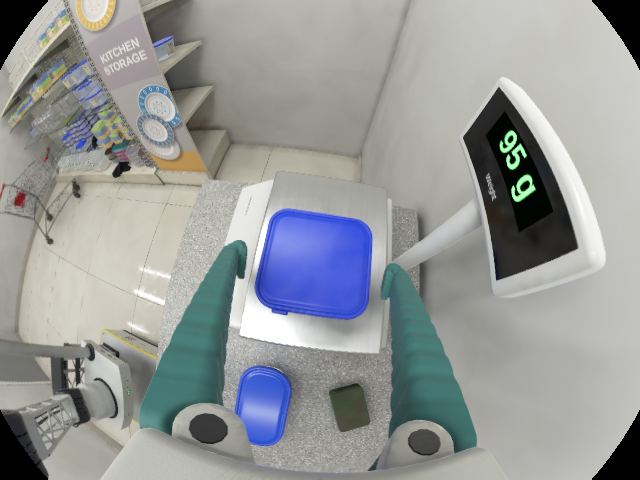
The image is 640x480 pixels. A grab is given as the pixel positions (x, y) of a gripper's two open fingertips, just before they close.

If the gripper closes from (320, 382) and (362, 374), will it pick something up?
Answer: No

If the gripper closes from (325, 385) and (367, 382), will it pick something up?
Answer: No

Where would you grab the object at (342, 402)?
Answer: [[328, 411], [368, 400]]

